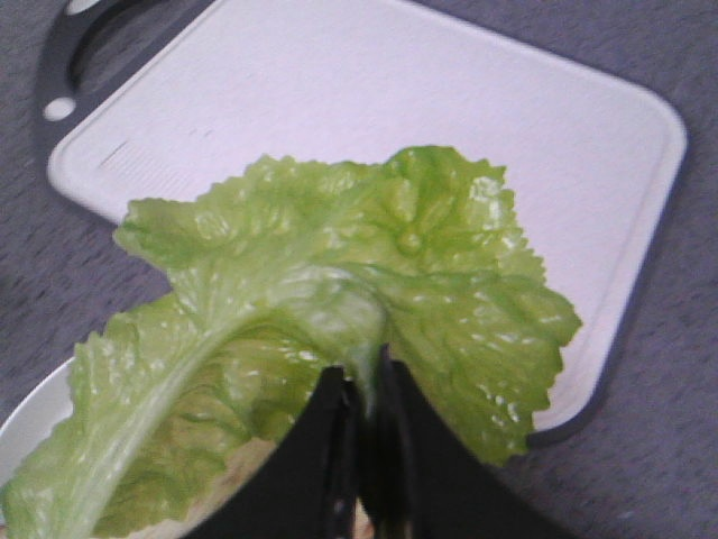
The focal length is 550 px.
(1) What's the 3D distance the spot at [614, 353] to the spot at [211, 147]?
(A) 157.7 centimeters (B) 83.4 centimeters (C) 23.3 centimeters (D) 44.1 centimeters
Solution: (C)
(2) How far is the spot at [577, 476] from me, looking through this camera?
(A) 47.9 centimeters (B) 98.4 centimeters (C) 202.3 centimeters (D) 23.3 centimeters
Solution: (D)
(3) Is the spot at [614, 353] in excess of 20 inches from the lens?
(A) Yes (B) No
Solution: (B)
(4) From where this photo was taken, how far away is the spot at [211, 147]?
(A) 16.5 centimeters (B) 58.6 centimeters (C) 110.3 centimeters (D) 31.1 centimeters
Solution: (D)
